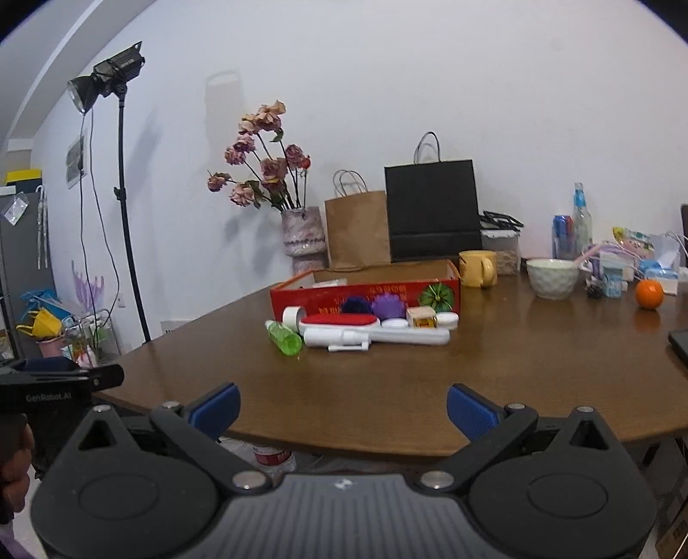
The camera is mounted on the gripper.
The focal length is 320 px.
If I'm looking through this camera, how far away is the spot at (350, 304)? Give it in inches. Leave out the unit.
20.1

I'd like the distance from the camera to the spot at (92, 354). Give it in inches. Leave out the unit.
57.1

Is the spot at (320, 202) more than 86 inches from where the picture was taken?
no

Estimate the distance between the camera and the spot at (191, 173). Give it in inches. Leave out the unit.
45.2

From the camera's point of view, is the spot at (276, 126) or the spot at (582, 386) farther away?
spot at (276, 126)

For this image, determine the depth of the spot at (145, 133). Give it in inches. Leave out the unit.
46.1

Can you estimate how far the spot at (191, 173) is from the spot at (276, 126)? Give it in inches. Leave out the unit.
25.8

